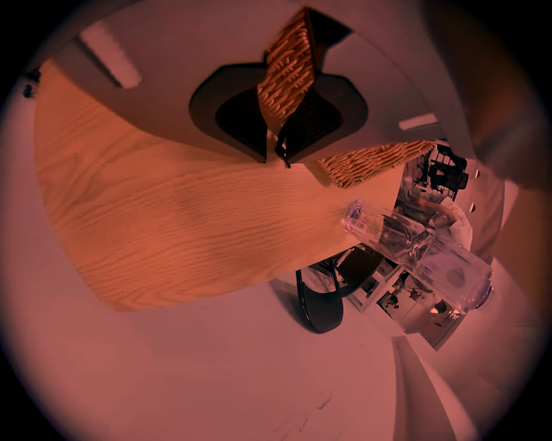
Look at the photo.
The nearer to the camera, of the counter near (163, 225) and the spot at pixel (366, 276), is the counter near (163, 225).
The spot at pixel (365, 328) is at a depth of 0.818 m.
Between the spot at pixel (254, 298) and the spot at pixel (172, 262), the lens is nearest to the spot at pixel (172, 262).
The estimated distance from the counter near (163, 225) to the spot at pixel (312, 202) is 0.160 m.
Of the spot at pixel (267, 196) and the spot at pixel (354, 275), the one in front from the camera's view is the spot at pixel (267, 196).
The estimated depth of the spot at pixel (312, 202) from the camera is 0.154 m.
